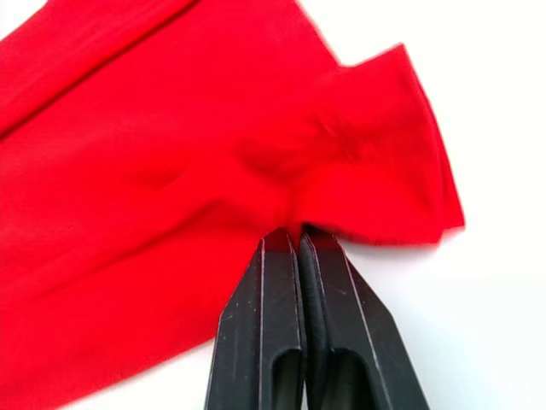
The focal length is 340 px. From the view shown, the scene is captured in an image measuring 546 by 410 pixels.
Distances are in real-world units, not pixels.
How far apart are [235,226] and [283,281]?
3.7cm

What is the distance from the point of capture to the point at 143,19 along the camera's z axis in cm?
13.5

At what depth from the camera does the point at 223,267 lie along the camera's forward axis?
3.97 inches

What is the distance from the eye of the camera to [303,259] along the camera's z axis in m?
0.076

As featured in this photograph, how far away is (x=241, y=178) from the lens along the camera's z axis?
0.327 ft

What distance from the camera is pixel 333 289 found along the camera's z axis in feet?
0.212

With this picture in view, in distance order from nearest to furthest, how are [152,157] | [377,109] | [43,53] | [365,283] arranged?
1. [365,283]
2. [377,109]
3. [152,157]
4. [43,53]

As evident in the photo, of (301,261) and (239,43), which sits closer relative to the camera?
(301,261)

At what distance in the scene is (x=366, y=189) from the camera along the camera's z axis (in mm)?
88

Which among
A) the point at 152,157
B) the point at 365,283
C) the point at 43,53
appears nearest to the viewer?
the point at 365,283

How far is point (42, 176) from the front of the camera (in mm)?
135

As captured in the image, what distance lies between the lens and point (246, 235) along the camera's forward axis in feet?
0.328

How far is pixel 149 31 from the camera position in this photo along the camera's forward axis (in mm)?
132

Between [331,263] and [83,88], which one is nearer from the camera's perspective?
[331,263]

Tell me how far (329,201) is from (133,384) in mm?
84

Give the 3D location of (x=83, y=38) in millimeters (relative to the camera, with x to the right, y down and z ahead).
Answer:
(-83, -72, 144)

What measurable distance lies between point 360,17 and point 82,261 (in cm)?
12.6

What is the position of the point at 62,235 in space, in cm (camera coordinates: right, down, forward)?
(-7.9, 1.2, 12.4)

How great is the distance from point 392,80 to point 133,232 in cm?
9.1

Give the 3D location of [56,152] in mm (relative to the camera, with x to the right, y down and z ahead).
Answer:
(-89, -20, 135)

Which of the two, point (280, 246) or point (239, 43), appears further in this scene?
point (239, 43)
